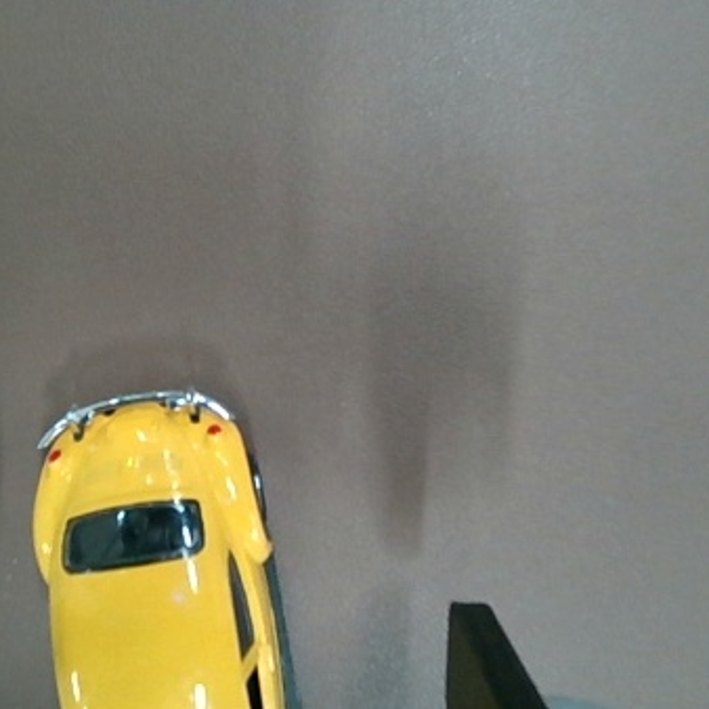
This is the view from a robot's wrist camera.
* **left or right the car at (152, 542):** Left.
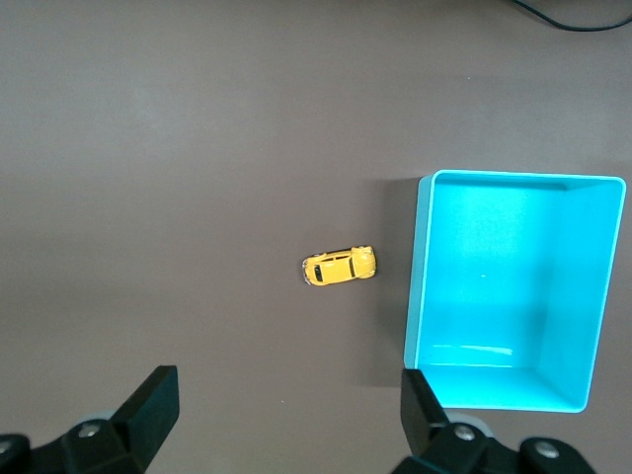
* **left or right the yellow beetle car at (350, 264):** Right.
